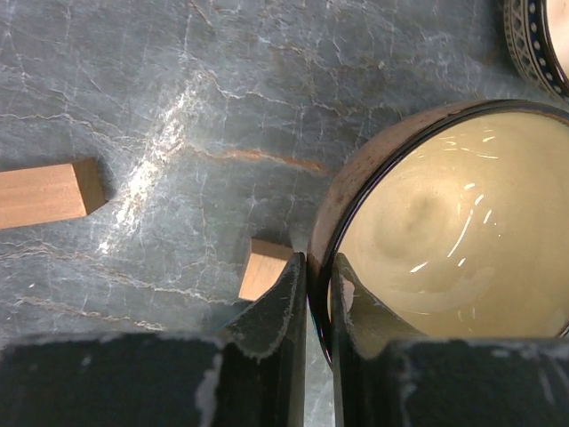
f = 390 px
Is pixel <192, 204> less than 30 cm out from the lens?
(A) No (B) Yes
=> B
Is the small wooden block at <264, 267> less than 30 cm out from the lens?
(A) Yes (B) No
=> A
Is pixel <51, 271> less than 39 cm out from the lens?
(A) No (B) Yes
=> B
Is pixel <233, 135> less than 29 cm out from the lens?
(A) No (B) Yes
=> B
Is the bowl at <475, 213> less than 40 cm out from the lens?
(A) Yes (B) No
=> A
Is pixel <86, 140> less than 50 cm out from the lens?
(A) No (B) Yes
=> B
